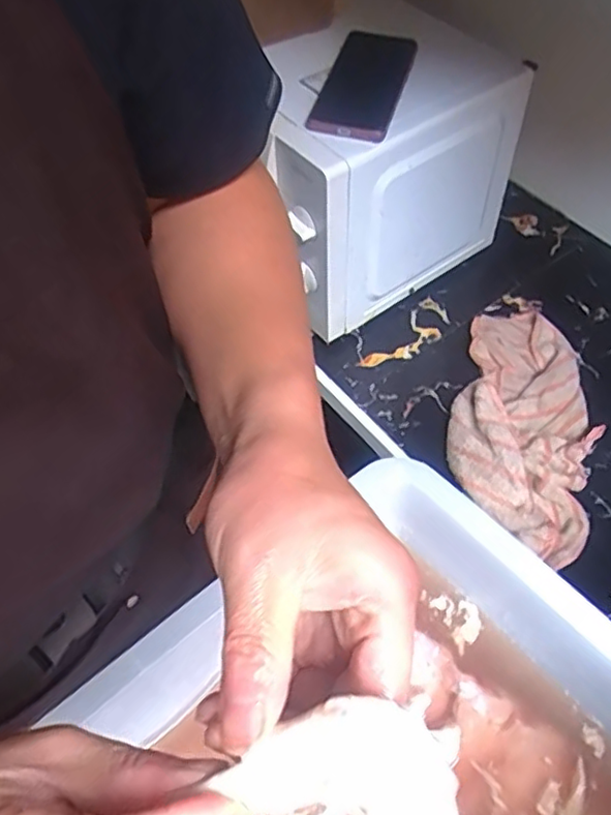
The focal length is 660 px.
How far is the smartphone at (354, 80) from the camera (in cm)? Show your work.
Edge pixels: (382, 34), (342, 137)
Actual size parallel to the image plane ≈ 11.1 cm
Size in the image = sqrt((382 - 342)^2 + (137 - 34)^2) = 110 px
Depth = focal length * actual size / size in the image = 660 * 11.1 / 110 = 66.6 cm
